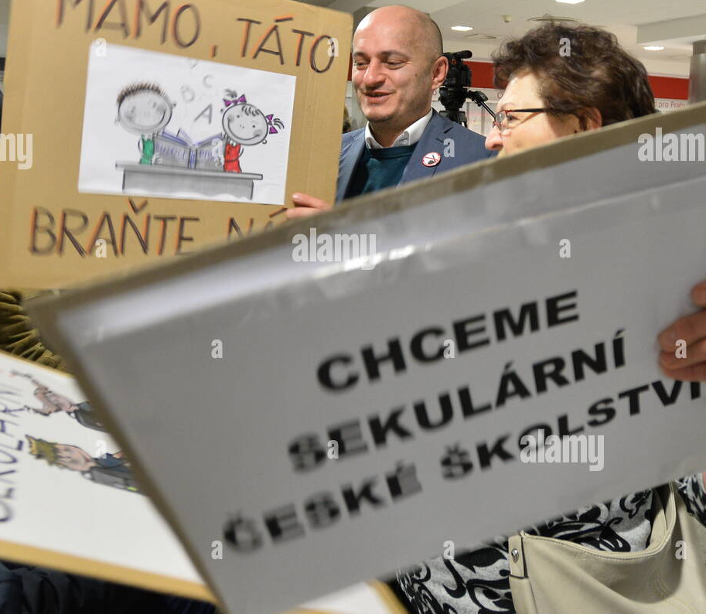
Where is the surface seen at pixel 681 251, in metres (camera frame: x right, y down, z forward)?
(0.21, -0.04, 0.46)

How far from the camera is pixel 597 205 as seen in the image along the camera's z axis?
42 cm

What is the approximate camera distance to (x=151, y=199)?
2.72 ft

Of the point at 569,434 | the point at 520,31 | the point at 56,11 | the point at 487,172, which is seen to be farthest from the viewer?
the point at 520,31

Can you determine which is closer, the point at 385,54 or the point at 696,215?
the point at 696,215

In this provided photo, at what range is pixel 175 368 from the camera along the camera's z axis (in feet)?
1.11

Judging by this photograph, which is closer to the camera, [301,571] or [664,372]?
[301,571]

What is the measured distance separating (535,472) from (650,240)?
168 mm

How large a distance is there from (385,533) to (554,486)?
0.13 meters

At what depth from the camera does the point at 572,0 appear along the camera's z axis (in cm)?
720

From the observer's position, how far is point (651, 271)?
1.49 feet

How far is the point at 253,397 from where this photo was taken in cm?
36

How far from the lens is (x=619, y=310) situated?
0.46 m

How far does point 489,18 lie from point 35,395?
8.88m

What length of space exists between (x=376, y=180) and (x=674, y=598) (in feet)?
3.85

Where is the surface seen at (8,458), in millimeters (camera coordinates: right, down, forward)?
(-262, 115, 520)

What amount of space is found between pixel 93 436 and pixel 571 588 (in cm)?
52

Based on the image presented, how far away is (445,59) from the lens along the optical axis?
6.93 ft

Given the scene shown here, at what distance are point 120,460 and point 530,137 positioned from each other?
672 mm

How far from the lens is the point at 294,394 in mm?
373

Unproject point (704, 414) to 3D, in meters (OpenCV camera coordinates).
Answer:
(0.26, 0.08, 0.52)

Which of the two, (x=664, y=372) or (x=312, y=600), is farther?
(x=664, y=372)

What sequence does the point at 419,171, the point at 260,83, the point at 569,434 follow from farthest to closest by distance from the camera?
the point at 419,171 → the point at 260,83 → the point at 569,434
